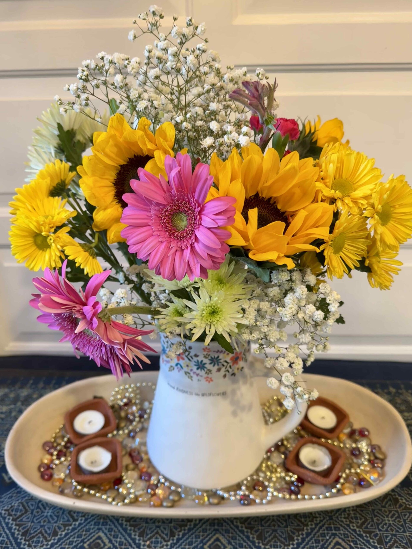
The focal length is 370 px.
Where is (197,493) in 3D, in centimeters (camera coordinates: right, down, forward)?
(-1, 33, 57)

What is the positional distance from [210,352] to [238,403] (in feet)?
0.36

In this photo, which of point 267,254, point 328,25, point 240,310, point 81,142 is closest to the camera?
point 267,254

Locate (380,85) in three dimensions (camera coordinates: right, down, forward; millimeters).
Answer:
(378, -410, 811)

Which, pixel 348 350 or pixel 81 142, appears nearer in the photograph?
pixel 81 142

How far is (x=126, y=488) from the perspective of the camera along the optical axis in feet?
1.92

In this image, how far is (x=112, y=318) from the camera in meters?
0.43

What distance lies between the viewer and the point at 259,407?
0.58 m

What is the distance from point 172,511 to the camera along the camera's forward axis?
1.73ft

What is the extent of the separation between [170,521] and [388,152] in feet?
2.81

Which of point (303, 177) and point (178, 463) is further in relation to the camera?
point (178, 463)

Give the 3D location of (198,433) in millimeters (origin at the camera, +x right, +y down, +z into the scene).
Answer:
(-10, 226, 532)

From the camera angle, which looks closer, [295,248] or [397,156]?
[295,248]

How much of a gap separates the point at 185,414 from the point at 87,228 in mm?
290

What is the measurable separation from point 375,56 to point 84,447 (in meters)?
0.95

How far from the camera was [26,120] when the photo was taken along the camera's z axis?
86 cm

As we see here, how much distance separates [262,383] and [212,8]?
0.77 metres

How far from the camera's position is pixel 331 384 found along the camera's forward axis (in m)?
0.75

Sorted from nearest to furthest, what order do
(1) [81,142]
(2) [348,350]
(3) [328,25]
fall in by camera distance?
(1) [81,142] → (3) [328,25] → (2) [348,350]

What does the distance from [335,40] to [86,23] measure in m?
0.52

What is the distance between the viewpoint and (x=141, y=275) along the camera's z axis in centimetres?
49

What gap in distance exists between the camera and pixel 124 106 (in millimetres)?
423

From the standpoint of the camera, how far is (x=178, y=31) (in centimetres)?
43
